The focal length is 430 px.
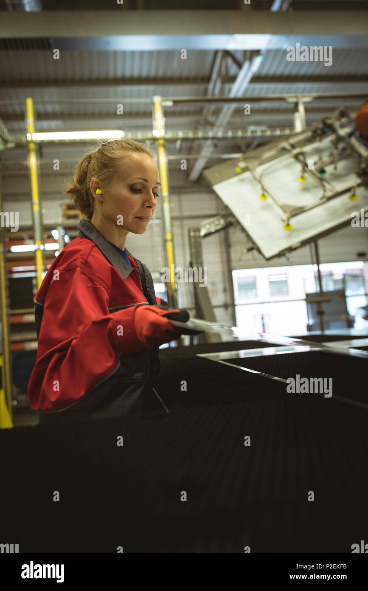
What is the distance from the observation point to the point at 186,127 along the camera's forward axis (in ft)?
25.3

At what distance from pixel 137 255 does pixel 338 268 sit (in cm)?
1041

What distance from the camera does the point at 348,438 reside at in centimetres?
39

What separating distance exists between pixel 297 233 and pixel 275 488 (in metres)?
3.09

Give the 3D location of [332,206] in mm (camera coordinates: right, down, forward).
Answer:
(1135, -676, 3250)

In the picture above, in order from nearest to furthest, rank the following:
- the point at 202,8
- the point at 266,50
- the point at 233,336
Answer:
1. the point at 233,336
2. the point at 202,8
3. the point at 266,50

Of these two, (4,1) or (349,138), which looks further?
(4,1)

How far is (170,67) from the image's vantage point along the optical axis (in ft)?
20.3

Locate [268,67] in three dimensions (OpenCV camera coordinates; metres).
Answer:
(1.28, -3.45, 6.46)

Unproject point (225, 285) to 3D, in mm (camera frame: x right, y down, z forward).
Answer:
(811, -205, 8383)

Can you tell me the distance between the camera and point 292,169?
3219 mm

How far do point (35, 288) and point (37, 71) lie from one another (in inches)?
153

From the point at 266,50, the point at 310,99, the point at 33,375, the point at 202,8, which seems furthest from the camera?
the point at 266,50

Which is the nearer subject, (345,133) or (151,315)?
(151,315)

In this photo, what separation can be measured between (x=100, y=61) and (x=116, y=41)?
1.50m

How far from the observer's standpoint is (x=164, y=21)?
15.0 feet

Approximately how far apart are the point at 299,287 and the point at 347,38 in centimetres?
612

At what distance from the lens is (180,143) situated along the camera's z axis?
3.83 m

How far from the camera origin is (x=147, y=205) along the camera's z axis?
1.71 ft

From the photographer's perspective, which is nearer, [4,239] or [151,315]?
[151,315]

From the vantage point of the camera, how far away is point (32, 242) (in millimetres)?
5973

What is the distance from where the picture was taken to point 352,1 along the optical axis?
518cm

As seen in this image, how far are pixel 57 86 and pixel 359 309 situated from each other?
5531 millimetres
